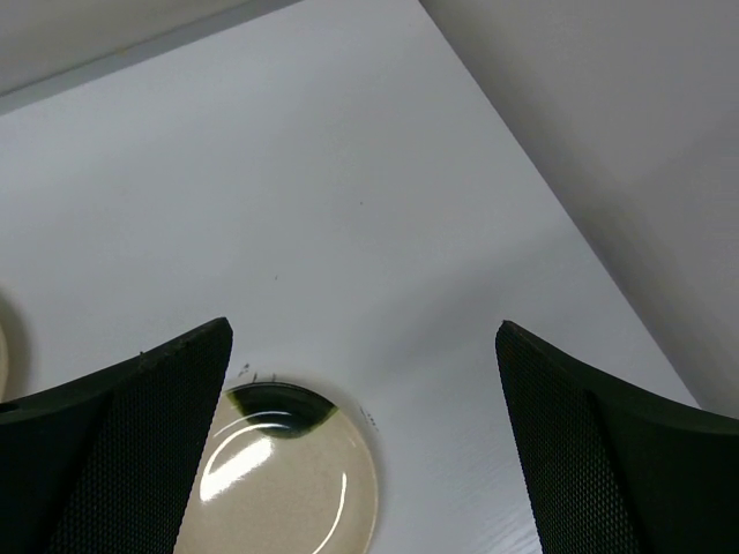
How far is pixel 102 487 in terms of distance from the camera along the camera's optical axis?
0.082 meters

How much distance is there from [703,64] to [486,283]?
19.7 centimetres

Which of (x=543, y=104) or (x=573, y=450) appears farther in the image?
(x=543, y=104)

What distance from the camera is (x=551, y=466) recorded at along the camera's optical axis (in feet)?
0.331

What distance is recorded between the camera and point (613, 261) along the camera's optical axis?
0.392m

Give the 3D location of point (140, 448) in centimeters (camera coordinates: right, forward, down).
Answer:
(-5.0, 9.4, 3.7)

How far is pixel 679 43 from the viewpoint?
10.56 inches

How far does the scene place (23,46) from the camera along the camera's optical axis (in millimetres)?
364

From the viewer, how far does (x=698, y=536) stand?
59mm

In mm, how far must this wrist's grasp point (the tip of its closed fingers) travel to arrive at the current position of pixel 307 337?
204

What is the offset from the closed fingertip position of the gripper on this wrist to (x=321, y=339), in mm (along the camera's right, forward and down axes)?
(-38, 196, 31)

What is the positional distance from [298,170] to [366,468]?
24.0 cm

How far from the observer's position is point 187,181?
370mm

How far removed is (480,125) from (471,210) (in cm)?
8.5

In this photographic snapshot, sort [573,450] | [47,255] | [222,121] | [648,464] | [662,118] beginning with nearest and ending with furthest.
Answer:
[648,464], [573,450], [662,118], [47,255], [222,121]

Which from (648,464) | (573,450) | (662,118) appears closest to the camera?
(648,464)

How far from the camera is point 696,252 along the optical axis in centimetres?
32.8

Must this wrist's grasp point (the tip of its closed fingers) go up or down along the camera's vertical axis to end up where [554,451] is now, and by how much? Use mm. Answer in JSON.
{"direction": "down", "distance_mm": 20}

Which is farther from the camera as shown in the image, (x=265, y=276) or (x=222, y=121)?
(x=222, y=121)

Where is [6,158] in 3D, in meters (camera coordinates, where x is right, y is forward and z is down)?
(-0.302, 0.362, -0.093)

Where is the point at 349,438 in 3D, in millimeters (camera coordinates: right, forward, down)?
(-22, 327, 119)

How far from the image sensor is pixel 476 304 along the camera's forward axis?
36.2 cm

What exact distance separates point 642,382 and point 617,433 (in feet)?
1.100

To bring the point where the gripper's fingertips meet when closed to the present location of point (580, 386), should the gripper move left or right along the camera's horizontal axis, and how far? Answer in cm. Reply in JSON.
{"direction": "right", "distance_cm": 4.6}

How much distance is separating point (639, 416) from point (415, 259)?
297mm

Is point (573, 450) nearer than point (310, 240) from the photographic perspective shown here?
Yes

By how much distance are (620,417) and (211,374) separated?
10.8cm
